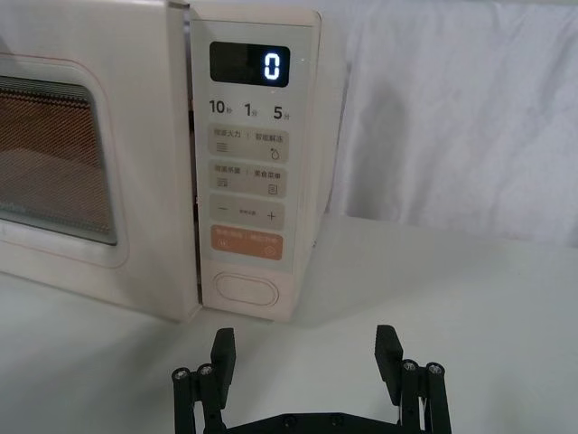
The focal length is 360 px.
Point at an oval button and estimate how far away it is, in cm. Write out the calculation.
Position in the image: (247, 289)
Edges: (213, 281), (278, 296)
Span in the image = √((278 − 213)² + (296 − 281)²) = 67 px
Physical span ≈ 5.8 cm
Distance from the camera = focal length × physical span ÷ span in the image = 360 × 5.8 ÷ 67 = 31.2 cm
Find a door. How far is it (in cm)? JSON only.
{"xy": [135, 136], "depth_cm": 26.0}
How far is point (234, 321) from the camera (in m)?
0.330
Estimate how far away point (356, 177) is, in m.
0.605
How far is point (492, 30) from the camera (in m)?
0.480
